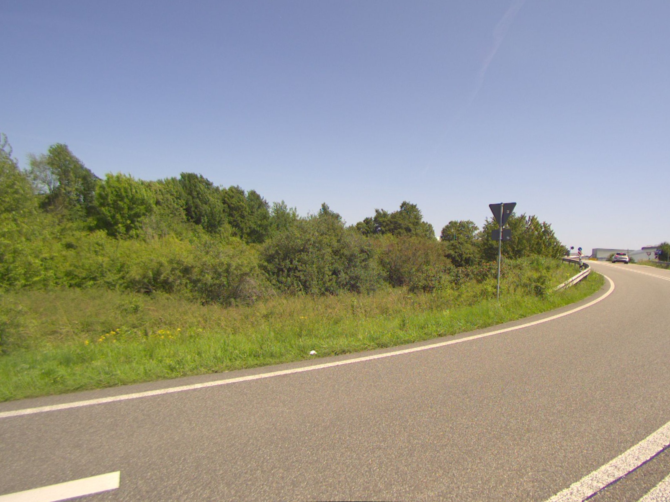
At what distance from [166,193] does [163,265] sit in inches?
2499

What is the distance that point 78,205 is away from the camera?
208ft

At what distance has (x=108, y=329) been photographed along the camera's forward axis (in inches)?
342

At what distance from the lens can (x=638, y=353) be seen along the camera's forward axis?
20.8 feet

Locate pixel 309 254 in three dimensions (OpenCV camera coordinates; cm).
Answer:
(-129, 19, 2103)

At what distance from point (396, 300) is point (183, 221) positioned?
6896cm

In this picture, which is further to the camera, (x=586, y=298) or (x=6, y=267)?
(x=6, y=267)

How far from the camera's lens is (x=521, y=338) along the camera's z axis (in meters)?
7.53

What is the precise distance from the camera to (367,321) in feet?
31.3

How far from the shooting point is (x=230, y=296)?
54.4 feet

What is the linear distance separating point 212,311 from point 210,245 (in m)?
15.6

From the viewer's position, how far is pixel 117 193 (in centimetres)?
5393

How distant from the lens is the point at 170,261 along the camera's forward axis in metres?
17.3

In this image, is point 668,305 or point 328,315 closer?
point 328,315

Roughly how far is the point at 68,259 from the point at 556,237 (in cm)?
3641

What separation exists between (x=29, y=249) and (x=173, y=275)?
7827mm

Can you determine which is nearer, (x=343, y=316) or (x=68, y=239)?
(x=343, y=316)

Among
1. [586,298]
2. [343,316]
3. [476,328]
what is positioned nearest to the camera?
[476,328]

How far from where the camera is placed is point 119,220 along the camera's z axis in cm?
5358

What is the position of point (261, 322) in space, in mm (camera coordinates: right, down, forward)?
(-1583, 1492, 9004)

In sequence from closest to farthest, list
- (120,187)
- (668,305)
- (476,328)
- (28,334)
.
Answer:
(28,334) < (476,328) < (668,305) < (120,187)

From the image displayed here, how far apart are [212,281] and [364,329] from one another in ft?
32.0

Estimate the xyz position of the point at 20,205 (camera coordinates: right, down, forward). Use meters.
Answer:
(-18.88, -2.63, 25.82)
